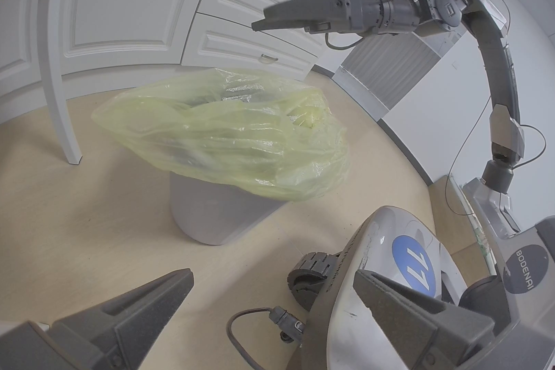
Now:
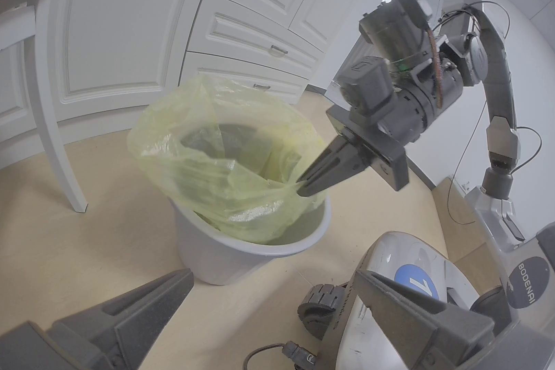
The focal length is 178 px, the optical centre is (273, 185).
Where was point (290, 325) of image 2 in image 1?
[279, 291]
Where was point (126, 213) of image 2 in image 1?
[121, 167]
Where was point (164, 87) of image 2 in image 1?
[170, 47]
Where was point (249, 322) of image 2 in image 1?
[237, 286]
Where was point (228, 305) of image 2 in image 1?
[218, 266]
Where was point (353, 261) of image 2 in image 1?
[346, 239]
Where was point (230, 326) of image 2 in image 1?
[218, 287]
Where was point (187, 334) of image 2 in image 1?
hidden
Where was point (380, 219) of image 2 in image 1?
[375, 203]
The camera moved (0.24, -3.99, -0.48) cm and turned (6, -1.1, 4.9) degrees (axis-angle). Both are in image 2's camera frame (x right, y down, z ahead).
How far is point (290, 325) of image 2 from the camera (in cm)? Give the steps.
Match in image 1: (279, 291)
Lens distortion: too large to triangulate
Depth by eye ≈ 31.6 cm
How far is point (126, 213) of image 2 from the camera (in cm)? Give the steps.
Match in image 1: (121, 167)
Lens distortion: too large to triangulate
Depth by eye ≈ 32.2 cm
